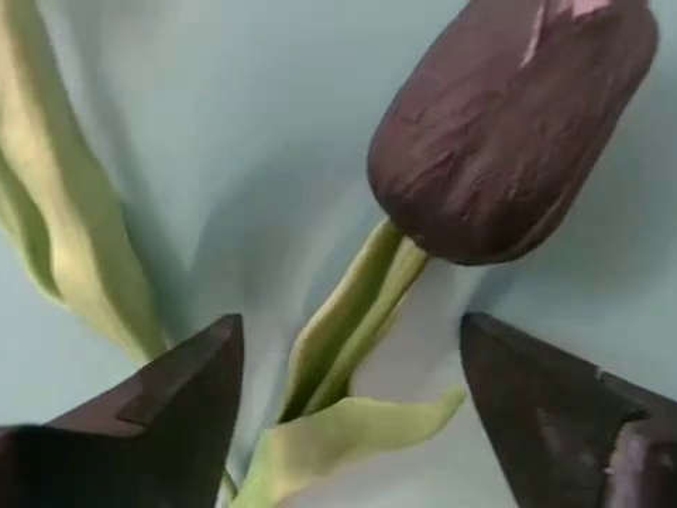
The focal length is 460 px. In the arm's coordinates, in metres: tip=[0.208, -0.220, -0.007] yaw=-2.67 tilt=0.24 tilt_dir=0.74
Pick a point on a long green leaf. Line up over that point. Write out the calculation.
Long green leaf: at (363, 428)
Spot straight below the gripper: (364, 331)
Error right in the picture ≈ 0.003 m
Error up in the picture ≈ -0.015 m
Picture right, in the arm's axes = (cos(yaw), sin(yaw)) = (cos(-2.67), sin(-2.67)) = (-0.891, -0.454)
Picture up, in the arm's axes = (-sin(yaw), cos(yaw)) = (0.454, -0.891)
Move = error right × picture right + error up × picture up = 0.003 × (-0.891, -0.454) + (-0.015) × (0.454, -0.891) = (-0.009, 0.012) m
New position = tip + move = (0.208, -0.220) + (-0.009, 0.012) = (0.199, -0.208) m
Distance to move = √((-0.009)² + 0.012²) = 0.015 m
Lined up before moving (within 0.02 m)? 0.015 < 0.02, so yes
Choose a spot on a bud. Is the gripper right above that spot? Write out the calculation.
Bud: at (498, 124)
Spot straight below the gripper: (364, 331)
Error right in the picture ≈ 0.020 m
Error up in the picture ≈ 0.052 m
Picture right, in the arm's axes = (cos(yaw), sin(yaw)) = (cos(-2.67), sin(-2.67)) = (-0.891, -0.454)
Picture up, in the arm's axes = (-sin(yaw), cos(yaw)) = (0.454, -0.891)
Move = error right × picture right + error up × picture up = 0.020 × (-0.891, -0.454) + 0.052 × (0.454, -0.891) = (0.006, -0.055) m
New position = tip + move = (0.208, -0.220) + (0.006, -0.055) = (0.214, -0.275) m
Distance to move = √(0.006² + (-0.055)²) = 0.055 m
Lined up (within 0.02 m)? 0.055 ≥ 0.02, so no
